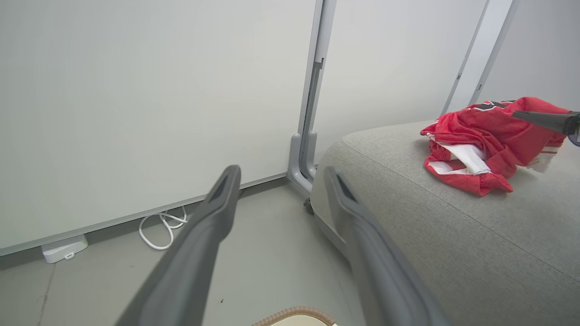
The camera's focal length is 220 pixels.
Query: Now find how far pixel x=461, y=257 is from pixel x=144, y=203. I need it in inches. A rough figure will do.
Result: That's roughly 28 inches.
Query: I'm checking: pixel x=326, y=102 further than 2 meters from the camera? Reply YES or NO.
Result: NO
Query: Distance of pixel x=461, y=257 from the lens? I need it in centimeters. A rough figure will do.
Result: Maybe 32 centimeters.
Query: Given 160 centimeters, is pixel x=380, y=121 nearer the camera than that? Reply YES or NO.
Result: YES
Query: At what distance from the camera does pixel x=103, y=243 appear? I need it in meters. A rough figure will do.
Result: It's about 0.59 meters away.
